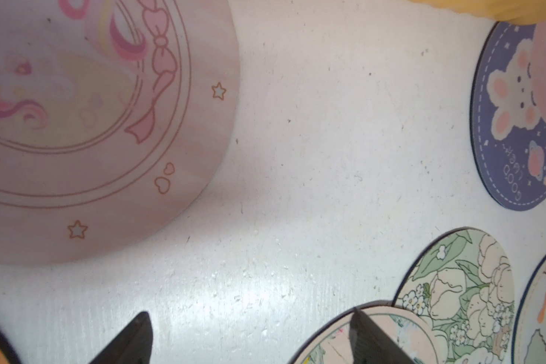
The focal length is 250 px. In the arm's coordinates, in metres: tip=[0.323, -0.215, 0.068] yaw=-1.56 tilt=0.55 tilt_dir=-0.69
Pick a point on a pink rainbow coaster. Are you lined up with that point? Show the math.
Pink rainbow coaster: pixel (45, 102)
Where the gripper would land: (213, 274)
Offset right in the image ≈ -0.076 m
Offset up in the image ≈ 0.085 m
Image right, in the arm's axes = (cos(yaw), sin(yaw)) = (cos(-1.56), sin(-1.56)) = (0.011, -1.000)
Image up, in the arm's axes = (-sin(yaw), cos(yaw)) = (1.000, 0.011)
Move = offset right · image right + offset up · image up = -0.076 · (0.011, -1.000) + 0.085 · (1.000, 0.011) = (0.084, 0.077) m
Goal = tip + move = (0.323, -0.215) + (0.084, 0.077) = (0.407, -0.138) m
Distance to move = √(0.084² + 0.077²) = 0.114 m
Lined up (within 0.02 m)? 0.114 ≥ 0.02, so no
